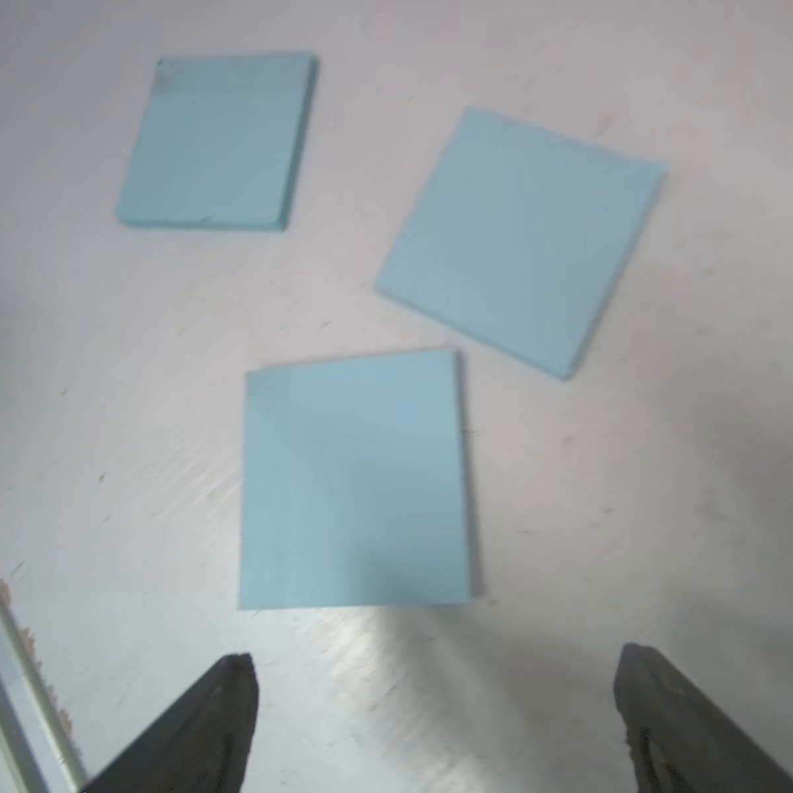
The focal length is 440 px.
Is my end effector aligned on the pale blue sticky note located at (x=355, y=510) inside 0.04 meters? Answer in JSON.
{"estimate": true}
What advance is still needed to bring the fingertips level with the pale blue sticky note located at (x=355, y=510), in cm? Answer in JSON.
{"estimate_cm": 5.7}
